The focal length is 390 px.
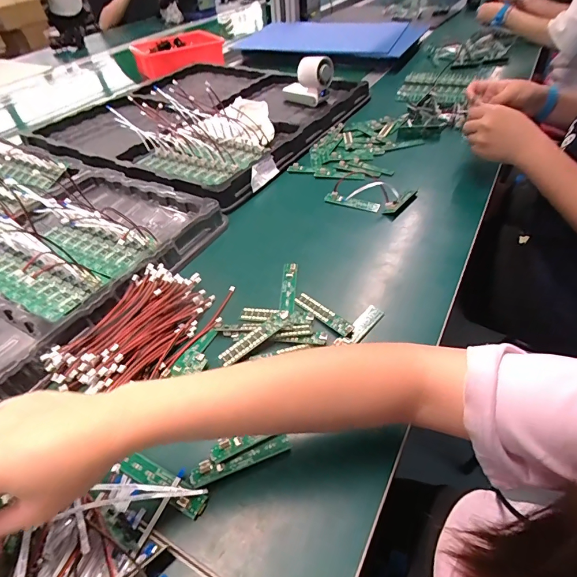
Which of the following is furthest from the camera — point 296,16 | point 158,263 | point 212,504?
point 296,16

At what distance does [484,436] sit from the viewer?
0.797 feet

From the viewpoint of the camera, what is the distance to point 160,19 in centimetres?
159.1

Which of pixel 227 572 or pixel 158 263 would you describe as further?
pixel 158 263

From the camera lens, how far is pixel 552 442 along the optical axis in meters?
0.22

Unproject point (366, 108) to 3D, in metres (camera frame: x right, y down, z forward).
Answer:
(0.173, -0.401, 0.859)

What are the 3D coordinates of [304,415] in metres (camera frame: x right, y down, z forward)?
(0.011, 0.086, 0.262)

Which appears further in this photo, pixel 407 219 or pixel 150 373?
pixel 407 219

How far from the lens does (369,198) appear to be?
1.875 feet

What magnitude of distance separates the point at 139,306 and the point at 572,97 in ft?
2.62

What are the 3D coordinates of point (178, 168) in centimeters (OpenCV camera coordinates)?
(-18.9, -20.6, 66.3)

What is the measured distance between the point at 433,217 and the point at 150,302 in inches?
16.04

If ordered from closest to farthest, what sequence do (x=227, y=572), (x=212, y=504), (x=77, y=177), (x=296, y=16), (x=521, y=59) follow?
(x=227, y=572) → (x=212, y=504) → (x=77, y=177) → (x=521, y=59) → (x=296, y=16)

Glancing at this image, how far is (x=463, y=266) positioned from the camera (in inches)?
18.88

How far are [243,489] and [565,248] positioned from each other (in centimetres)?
62.2

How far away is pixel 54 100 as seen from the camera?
4.711ft

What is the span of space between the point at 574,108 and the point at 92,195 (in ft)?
2.77

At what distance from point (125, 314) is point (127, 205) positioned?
0.26 m

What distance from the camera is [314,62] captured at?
78.5 centimetres

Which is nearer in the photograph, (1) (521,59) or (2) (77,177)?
(2) (77,177)

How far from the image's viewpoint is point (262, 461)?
12.60 inches

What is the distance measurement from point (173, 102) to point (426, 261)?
21.77 inches

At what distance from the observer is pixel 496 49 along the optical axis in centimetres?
114.3
